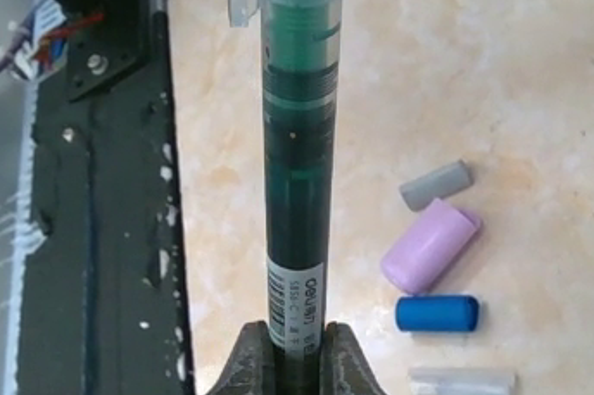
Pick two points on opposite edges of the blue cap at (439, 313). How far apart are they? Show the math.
Physical size: about 3.3 cm
Edge pixels: (396, 313), (477, 313)
Apparent size = 477 - 396 = 81 px
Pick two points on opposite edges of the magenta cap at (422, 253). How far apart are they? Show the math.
Physical size: about 4.1 cm
Edge pixels: (395, 286), (459, 211)
Apparent size = sqrt((459 - 395)^2 + (286 - 211)^2) = 99 px
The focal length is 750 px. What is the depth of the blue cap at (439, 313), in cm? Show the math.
Depth = focal length * physical size / apparent size = 750 * 3.3 / 81 = 30.6 cm
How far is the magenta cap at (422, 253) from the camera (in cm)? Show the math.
Depth = focal length * physical size / apparent size = 750 * 4.1 / 99 = 31.1 cm
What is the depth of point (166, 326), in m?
0.389
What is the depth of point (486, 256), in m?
0.314
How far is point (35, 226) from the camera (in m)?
0.477
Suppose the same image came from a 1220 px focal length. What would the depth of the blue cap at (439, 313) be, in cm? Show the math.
Depth = focal length * physical size / apparent size = 1220 * 3.3 / 81 = 49.7 cm
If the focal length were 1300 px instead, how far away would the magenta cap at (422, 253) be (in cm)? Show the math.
Depth = focal length * physical size / apparent size = 1300 * 4.1 / 99 = 53.8 cm
